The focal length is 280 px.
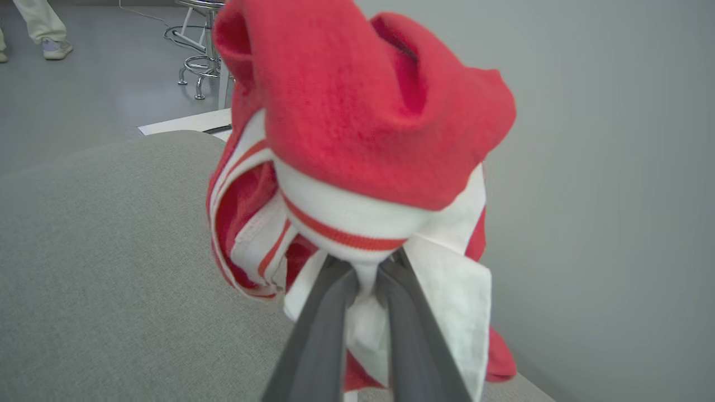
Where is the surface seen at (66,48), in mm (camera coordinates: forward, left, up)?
(1401, 1601, 836)

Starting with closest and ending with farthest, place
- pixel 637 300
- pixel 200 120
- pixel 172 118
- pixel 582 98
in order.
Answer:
pixel 582 98 < pixel 637 300 < pixel 200 120 < pixel 172 118

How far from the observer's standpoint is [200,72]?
138.0 cm

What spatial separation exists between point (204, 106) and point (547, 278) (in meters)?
1.50

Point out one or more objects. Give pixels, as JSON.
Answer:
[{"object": "garment", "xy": [358, 140]}]

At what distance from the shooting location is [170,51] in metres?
1.70

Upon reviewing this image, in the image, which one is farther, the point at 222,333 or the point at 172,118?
the point at 172,118

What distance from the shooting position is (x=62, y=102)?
1.12 meters

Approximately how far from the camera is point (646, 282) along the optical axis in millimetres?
359

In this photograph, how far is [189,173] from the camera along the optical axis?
0.47 m

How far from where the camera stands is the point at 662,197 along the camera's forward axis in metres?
0.32

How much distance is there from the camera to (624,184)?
0.34 m

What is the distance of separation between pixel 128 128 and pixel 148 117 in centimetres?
10.4

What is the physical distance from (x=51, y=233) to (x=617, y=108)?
72.4cm

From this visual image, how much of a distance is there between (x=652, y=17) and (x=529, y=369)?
23.92 inches

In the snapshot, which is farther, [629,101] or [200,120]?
[200,120]

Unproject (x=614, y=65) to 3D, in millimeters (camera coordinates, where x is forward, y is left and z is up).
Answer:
(301, -297, 156)

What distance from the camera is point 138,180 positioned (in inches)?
17.03
